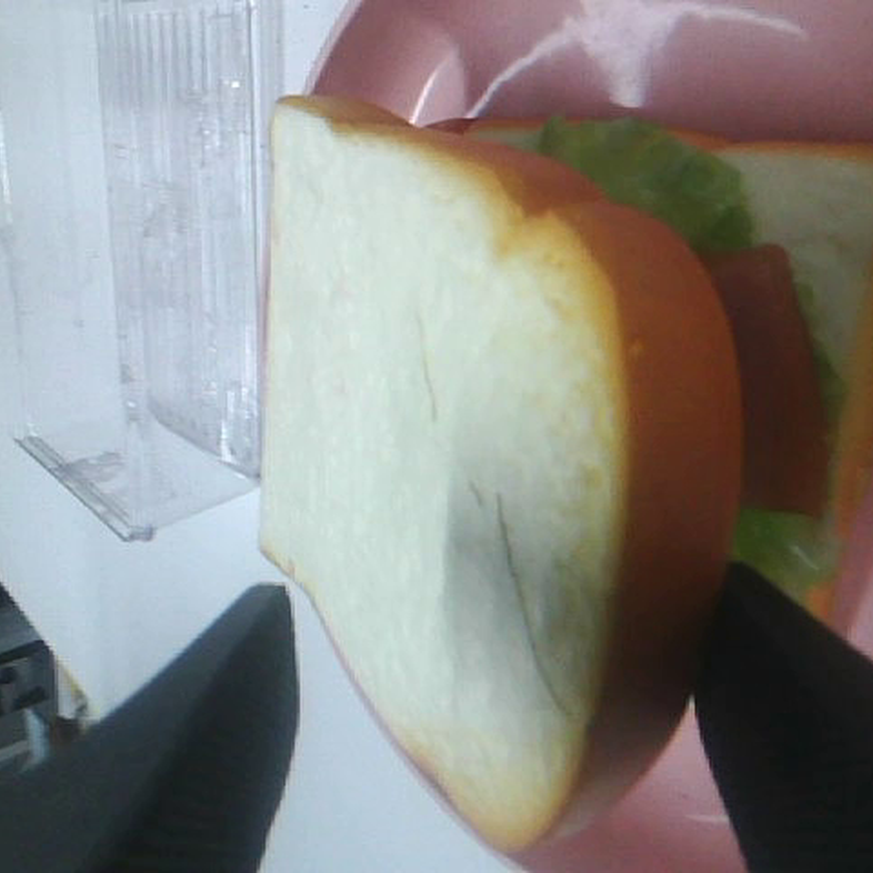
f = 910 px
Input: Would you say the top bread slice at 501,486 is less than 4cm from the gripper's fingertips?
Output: yes
